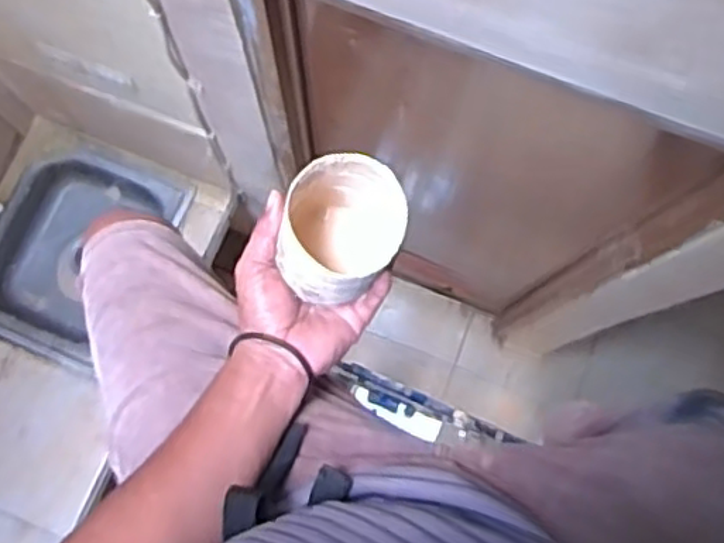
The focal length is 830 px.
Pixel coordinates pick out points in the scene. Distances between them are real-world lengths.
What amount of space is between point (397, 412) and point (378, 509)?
0.689ft

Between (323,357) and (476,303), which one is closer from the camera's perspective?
(323,357)

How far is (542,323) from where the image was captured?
2601 millimetres

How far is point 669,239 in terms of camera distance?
4.117 feet

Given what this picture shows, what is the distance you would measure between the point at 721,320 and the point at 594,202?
1.824 ft

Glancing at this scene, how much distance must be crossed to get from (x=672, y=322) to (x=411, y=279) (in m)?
0.827

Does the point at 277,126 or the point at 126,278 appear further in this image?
the point at 277,126

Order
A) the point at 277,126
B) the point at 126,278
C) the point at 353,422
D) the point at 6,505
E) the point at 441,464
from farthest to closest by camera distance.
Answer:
the point at 6,505 → the point at 277,126 → the point at 126,278 → the point at 353,422 → the point at 441,464

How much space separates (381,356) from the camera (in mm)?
2827

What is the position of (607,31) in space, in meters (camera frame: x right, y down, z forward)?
(0.223, -0.218, 0.740)

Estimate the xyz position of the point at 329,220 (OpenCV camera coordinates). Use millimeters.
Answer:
(-27, -43, 691)

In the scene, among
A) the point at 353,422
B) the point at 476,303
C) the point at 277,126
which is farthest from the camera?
the point at 476,303

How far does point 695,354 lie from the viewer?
8.558 ft

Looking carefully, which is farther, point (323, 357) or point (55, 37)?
point (55, 37)

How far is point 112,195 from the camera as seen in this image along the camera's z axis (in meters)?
2.130

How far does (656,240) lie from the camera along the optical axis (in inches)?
50.66

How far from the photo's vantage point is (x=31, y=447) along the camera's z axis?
6.131 ft

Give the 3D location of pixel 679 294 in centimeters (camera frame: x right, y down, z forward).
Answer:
(59.9, 4.1, 158.5)

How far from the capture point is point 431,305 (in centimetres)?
275.9

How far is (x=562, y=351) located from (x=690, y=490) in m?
1.960

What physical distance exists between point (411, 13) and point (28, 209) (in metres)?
1.494

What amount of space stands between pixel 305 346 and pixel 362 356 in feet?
7.218

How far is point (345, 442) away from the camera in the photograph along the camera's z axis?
66.5cm
